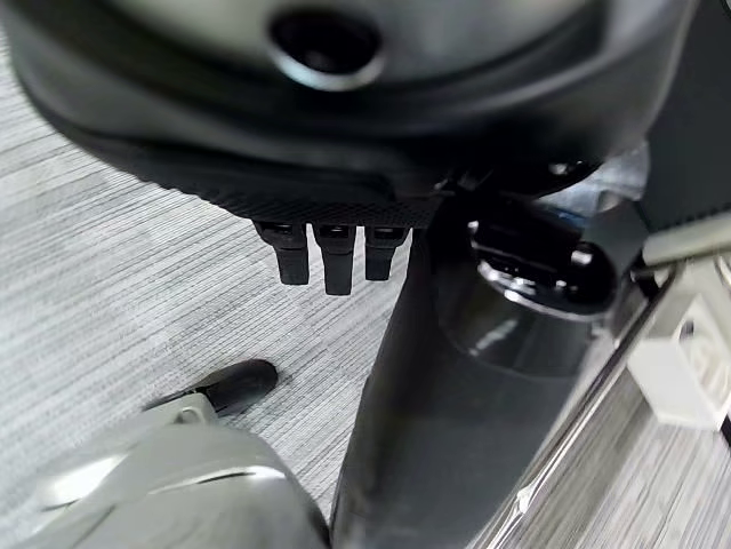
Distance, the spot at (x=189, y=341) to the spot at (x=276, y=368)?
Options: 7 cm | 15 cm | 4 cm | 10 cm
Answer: 15 cm
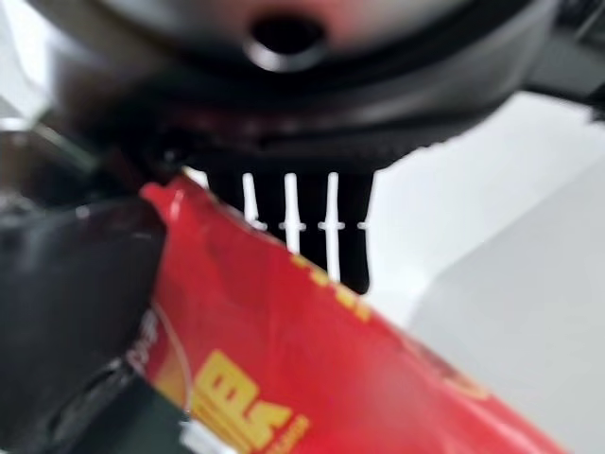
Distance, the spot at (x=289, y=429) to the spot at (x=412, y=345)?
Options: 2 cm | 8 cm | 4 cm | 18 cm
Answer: 4 cm
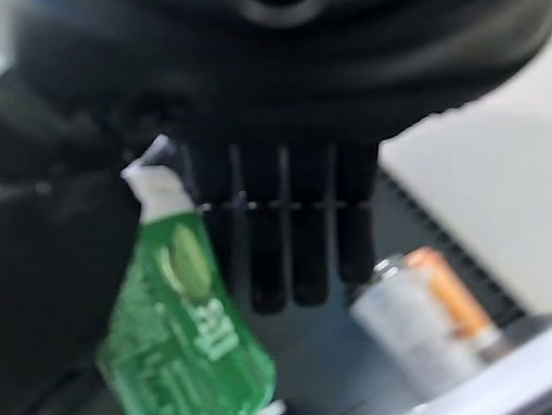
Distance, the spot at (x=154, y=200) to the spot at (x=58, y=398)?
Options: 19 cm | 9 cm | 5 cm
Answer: 5 cm
